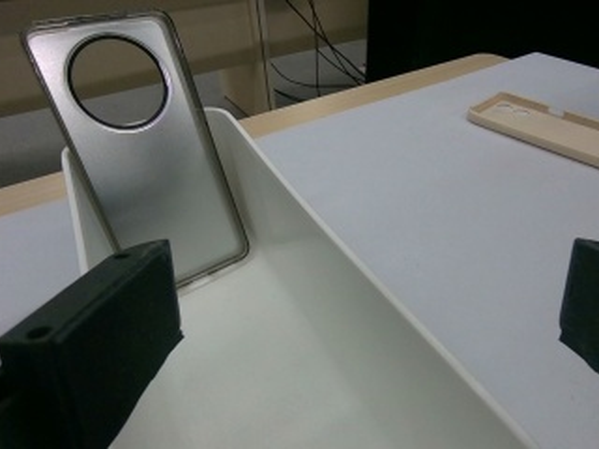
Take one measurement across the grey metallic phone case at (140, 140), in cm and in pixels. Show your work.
Actual span ≈ 7.8 cm
Endpoints: (79, 167), (203, 113)
Span in the image = sqrt((203 - 79)^2 + (167 - 113)^2) = 135 px
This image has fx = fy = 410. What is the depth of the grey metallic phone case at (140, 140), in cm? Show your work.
Distance = focal length * actual span / span in the image = 410 * 7.8 / 135 = 23.7 cm
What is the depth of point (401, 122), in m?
0.460
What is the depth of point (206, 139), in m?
0.265
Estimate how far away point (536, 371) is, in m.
0.221
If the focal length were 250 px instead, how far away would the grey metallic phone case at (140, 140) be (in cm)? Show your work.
Distance = focal length * actual span / span in the image = 250 * 7.8 / 135 = 14.4 cm
